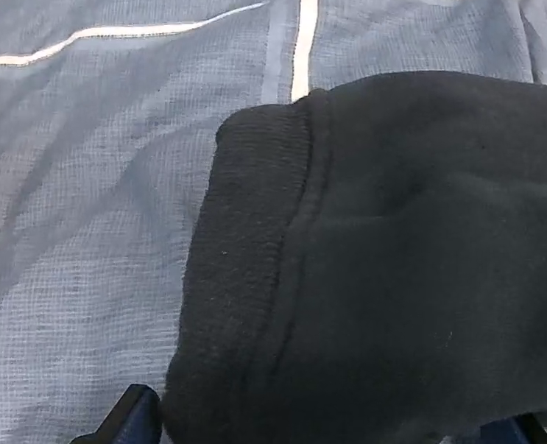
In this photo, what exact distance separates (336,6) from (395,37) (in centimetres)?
3.6

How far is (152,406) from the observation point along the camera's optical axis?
10.4 centimetres

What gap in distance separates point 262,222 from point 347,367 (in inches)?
1.74

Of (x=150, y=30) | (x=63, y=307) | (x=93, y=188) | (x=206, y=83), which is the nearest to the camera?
(x=63, y=307)

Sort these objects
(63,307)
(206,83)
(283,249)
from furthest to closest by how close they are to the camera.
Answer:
1. (206,83)
2. (63,307)
3. (283,249)

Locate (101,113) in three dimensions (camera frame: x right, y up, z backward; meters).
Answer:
(-0.083, 0.054, -0.205)

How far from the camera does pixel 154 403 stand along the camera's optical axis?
0.347 feet

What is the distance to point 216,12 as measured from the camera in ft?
0.787

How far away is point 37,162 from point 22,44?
0.128m

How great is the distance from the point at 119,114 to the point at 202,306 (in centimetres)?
13.0

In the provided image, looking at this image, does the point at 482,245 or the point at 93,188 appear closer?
the point at 482,245

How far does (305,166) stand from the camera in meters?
0.124

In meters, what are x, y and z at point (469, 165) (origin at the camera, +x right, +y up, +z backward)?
(0.049, 0.015, -0.108)

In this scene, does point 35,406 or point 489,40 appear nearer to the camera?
point 35,406

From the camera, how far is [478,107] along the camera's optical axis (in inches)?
4.69

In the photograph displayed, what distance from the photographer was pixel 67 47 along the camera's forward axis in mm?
245

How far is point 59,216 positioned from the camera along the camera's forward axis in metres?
0.173

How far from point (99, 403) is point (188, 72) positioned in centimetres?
15.3

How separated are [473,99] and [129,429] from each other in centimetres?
12.6

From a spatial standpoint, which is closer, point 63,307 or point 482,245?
point 482,245

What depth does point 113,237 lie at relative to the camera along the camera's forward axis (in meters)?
0.163

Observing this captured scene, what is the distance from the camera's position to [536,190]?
10.0cm

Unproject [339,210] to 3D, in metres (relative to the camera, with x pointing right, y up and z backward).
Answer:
(0.016, 0.003, -0.114)
